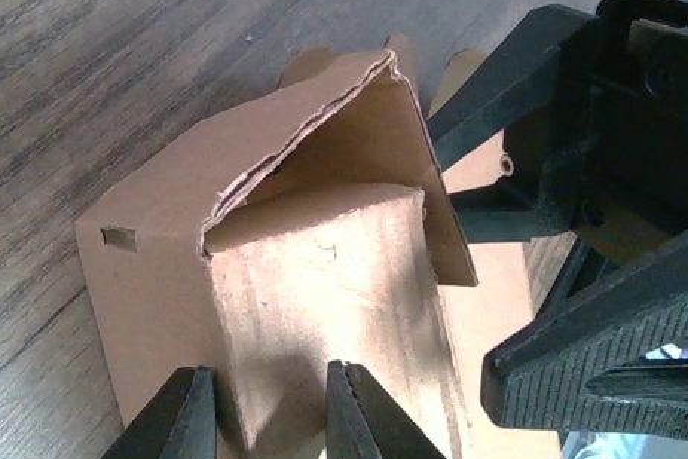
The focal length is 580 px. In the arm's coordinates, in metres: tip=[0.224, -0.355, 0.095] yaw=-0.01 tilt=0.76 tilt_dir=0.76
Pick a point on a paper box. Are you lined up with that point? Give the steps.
Paper box: pixel (283, 242)
Spot straight below the gripper: (271, 399)
Gap right in the picture ≈ 0.000 m
Gap up in the picture ≈ 0.025 m
Picture right, in the arm's axes = (cos(yaw), sin(yaw)) = (cos(-0.01), sin(-0.01)) = (1.000, -0.010)
Picture up, in the arm's axes = (-sin(yaw), cos(yaw)) = (0.010, 1.000)
Move = gap right × picture right + gap up × picture up = 0.000 × (1.000, -0.010) + 0.025 × (0.010, 1.000) = (0.000, 0.025) m
Target = tip + move = (0.224, -0.355) + (0.000, 0.025) = (0.224, -0.330) m
Distance to move = √(0.000² + 0.025²) = 0.025 m
Lined up (within 0.02 m)? 0.025 ≥ 0.02, so no
